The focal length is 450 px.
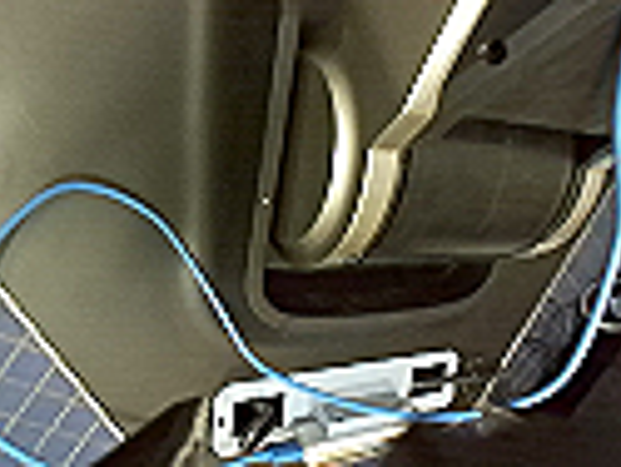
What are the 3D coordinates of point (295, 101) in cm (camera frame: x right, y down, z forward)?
(-0.8, -7.0, 23.6)

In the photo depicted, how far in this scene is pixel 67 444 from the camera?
0.596 metres

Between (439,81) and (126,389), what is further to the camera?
(126,389)

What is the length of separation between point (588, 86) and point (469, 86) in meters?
0.061

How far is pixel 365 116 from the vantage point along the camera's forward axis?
20.3 centimetres

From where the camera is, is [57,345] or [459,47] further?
[57,345]

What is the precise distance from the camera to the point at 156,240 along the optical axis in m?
0.248

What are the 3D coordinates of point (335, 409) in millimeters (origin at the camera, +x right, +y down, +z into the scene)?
(18, 130, 325)

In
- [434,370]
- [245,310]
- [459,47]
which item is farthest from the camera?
[434,370]

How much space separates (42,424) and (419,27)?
0.663m

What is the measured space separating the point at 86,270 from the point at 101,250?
0.045ft

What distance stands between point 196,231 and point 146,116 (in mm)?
69

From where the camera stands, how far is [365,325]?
0.309 meters

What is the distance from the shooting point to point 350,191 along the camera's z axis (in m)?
0.209

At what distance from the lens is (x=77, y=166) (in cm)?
22.1

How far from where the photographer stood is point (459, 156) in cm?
22.2

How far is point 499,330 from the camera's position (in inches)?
16.57
